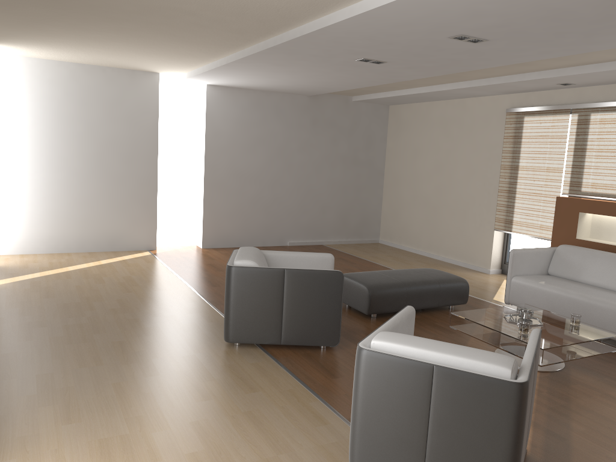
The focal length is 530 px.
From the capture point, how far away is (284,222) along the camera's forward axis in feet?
29.5

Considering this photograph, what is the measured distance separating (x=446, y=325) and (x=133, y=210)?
4.88 meters

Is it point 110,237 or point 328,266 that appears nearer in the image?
point 328,266

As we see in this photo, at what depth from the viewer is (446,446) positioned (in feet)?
7.56

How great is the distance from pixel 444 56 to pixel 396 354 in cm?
349

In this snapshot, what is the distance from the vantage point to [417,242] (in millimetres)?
9004

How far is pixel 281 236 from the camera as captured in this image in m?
8.99

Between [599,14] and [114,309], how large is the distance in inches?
178

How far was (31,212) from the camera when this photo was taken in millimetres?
7176

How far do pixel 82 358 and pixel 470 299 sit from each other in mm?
4168

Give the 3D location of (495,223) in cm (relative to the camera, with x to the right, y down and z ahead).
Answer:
(264, -11, 749)

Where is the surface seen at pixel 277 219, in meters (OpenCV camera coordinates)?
(-0.51, -0.20, 8.91)

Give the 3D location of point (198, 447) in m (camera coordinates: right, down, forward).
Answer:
(-0.56, 1.12, 2.75)

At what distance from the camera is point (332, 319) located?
4.15 m

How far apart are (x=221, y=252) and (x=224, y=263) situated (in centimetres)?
76

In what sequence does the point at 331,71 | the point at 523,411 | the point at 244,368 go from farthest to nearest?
the point at 331,71 > the point at 244,368 > the point at 523,411

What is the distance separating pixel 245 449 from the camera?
2758 mm

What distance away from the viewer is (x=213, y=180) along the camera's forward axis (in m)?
8.30

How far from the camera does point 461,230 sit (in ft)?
26.6

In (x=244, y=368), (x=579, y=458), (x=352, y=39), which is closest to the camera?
(x=579, y=458)

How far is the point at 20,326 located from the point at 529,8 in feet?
14.7

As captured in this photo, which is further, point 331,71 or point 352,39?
point 331,71

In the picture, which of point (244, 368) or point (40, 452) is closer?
point (40, 452)
